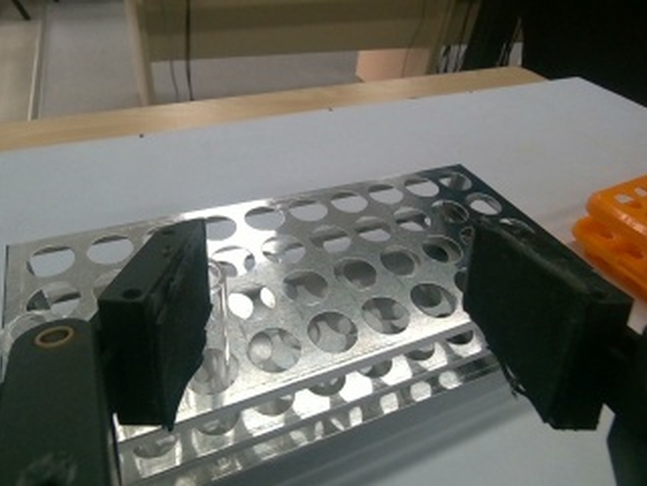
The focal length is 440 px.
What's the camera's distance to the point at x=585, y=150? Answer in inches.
approximately 18.3 in
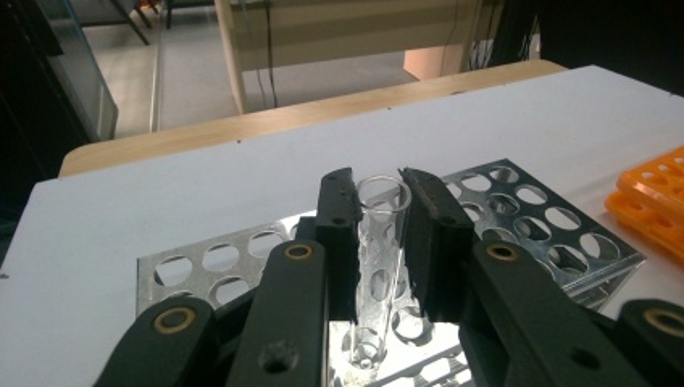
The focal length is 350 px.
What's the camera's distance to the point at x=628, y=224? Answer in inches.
approximately 11.2 in
